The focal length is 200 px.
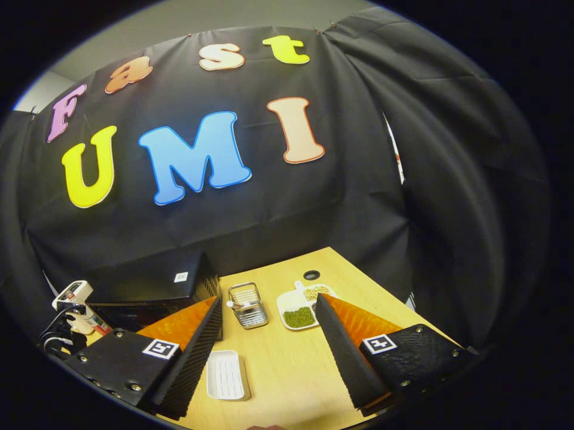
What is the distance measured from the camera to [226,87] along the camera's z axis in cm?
54.0

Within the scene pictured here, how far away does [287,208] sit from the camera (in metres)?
0.680

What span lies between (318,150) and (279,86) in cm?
34.1

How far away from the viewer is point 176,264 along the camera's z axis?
1.430 feet

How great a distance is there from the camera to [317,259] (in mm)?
672

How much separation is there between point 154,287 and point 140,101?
0.741 meters

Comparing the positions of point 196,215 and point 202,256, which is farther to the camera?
point 196,215

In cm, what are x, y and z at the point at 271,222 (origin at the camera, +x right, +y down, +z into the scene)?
(-5.5, 3.0, 67.4)

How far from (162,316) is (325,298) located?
0.387m

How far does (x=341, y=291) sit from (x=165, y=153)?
73.7 cm

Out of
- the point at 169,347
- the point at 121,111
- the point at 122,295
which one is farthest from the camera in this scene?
the point at 121,111

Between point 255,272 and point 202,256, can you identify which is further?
point 255,272

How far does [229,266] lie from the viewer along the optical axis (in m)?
0.659

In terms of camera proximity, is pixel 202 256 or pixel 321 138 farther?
pixel 321 138

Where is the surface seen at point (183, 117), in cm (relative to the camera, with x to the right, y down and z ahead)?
(-34.6, -39.3, 51.6)

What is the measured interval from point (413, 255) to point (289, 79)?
0.984 metres

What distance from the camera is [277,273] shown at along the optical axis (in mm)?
631

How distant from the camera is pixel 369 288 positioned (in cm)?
45.6

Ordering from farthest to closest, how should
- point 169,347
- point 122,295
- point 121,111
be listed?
1. point 121,111
2. point 122,295
3. point 169,347

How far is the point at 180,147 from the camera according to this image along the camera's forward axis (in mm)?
536

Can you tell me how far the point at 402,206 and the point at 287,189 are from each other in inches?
18.77

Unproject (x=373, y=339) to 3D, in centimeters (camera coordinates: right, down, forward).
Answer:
(4.4, 6.6, 6.6)

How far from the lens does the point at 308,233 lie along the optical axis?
72.1 cm
